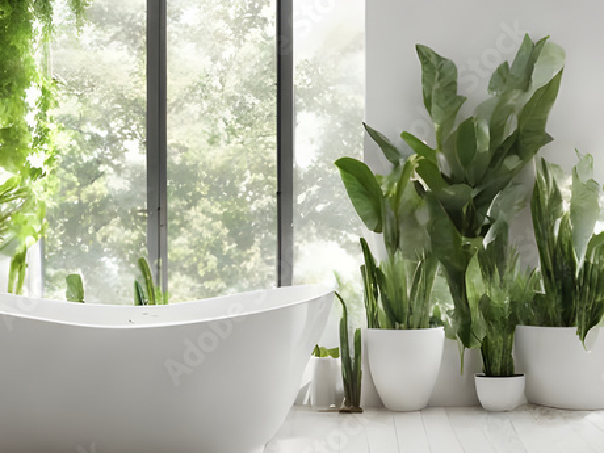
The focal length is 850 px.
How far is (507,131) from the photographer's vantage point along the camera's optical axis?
14.2 feet

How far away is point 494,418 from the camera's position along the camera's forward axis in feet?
13.4

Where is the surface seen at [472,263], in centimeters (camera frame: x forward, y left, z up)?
(424, -86, -18)

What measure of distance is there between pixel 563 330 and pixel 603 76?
1.39m

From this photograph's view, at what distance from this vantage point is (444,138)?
4.25m

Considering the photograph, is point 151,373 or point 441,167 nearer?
point 151,373

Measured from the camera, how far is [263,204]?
4678 mm

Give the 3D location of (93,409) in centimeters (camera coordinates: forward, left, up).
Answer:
(322, 76, -67)

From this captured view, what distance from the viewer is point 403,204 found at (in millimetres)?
4200

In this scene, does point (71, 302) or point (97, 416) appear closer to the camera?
point (97, 416)

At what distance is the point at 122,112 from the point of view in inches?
185

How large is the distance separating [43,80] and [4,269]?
0.97 meters

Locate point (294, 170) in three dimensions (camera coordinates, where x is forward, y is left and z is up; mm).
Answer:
(4670, 36, 311)

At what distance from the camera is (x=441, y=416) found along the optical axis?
416 centimetres

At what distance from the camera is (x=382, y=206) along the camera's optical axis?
13.7 ft

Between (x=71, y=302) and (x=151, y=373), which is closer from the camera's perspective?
(x=151, y=373)

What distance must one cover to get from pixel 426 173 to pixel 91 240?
1.87 meters

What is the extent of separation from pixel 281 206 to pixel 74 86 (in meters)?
1.30

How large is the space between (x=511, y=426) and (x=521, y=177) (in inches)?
50.8

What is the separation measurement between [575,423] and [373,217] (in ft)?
4.46

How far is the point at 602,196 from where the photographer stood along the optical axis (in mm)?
4353
